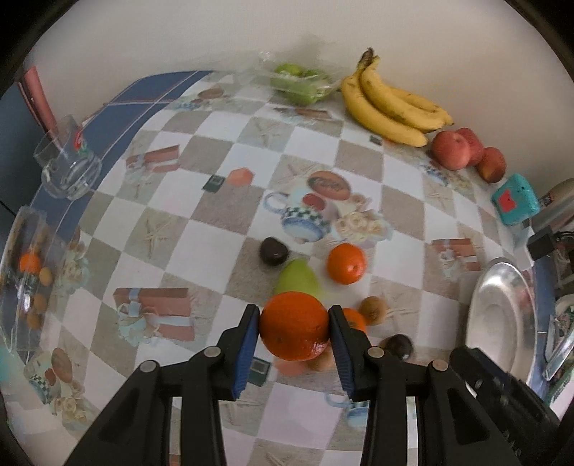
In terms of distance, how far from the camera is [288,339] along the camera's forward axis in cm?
10.4

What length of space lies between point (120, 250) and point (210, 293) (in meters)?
0.13

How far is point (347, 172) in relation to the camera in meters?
0.26

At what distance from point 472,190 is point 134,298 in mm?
538

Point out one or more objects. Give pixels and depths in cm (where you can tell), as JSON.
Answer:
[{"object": "steel bowl", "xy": [502, 319]}, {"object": "green pear", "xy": [298, 281], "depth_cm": 17.3}, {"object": "dark avocado", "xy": [273, 251], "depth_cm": 19.7}, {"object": "clear container", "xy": [29, 280]}, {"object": "kiwi", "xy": [374, 310], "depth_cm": 18.2}, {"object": "teal box", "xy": [515, 199]}]

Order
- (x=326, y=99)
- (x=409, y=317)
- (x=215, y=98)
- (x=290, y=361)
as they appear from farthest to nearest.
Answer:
1. (x=326, y=99)
2. (x=215, y=98)
3. (x=409, y=317)
4. (x=290, y=361)

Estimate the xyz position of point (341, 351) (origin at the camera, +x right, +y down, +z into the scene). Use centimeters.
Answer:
(2.1, 4.1, 8.4)

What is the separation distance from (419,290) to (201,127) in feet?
1.20

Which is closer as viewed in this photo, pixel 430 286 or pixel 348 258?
pixel 348 258

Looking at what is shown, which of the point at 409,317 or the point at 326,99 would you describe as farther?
the point at 326,99

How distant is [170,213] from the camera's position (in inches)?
8.72

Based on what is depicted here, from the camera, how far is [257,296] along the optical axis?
19.9 centimetres

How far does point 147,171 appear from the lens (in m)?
0.24

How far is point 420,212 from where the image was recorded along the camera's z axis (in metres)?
0.25

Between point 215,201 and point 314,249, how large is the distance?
12.1cm

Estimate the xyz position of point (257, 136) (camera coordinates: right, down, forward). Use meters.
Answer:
(-0.046, -0.161, 0.274)

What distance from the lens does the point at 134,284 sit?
0.19 m

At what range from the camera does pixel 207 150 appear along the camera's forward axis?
0.26 m
